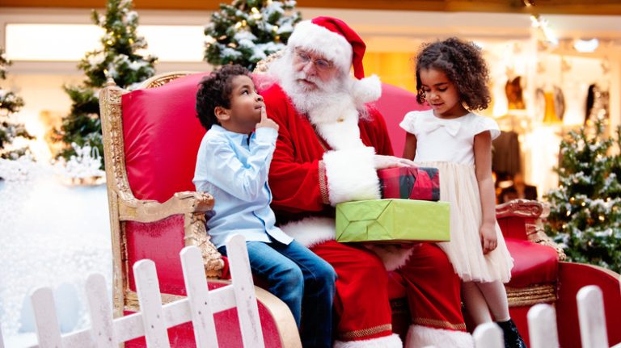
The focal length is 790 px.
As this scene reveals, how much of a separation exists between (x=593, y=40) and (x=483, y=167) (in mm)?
6290

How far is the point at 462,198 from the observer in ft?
9.85

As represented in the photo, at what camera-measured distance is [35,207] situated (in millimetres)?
4590

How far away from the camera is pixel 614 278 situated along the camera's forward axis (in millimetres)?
3367

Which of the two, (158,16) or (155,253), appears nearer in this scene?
(155,253)

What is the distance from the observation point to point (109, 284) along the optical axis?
188 inches

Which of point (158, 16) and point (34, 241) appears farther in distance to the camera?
point (158, 16)

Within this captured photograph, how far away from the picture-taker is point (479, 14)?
319 inches

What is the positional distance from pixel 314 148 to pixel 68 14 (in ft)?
17.4

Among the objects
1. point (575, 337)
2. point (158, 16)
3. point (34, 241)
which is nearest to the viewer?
point (575, 337)

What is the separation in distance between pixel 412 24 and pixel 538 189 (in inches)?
87.1

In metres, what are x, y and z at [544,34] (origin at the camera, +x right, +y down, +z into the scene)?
(2.48, -1.48, 8.35)

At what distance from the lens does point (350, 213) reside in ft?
9.01

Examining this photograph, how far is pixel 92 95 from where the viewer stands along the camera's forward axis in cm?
555

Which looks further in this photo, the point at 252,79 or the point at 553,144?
the point at 553,144

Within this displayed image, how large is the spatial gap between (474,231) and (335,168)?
23.0 inches

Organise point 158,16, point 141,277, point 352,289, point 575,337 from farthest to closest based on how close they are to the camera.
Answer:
point 158,16, point 575,337, point 352,289, point 141,277

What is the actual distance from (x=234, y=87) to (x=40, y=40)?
217 inches

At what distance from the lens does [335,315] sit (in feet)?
9.02

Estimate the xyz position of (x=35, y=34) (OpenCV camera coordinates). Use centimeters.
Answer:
(-267, -136, 768)

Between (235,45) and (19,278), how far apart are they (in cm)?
220

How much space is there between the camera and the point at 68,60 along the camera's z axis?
7.74m

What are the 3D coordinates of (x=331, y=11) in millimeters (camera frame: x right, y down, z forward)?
(217, -1646, 7996)
